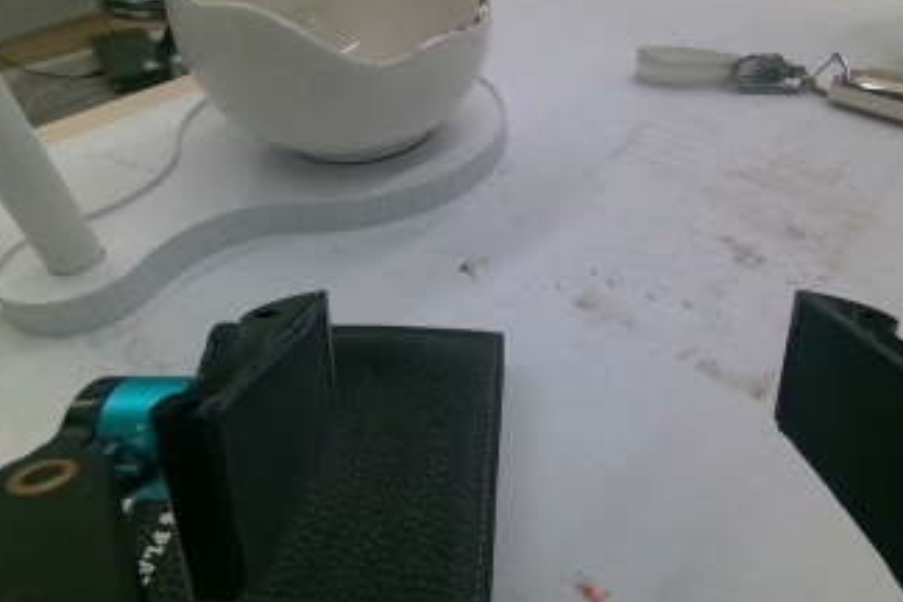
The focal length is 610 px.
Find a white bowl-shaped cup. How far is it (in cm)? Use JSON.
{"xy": [333, 65], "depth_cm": 22.8}
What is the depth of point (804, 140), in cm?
33.2
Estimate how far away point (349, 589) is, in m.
0.144
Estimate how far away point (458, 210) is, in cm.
28.3
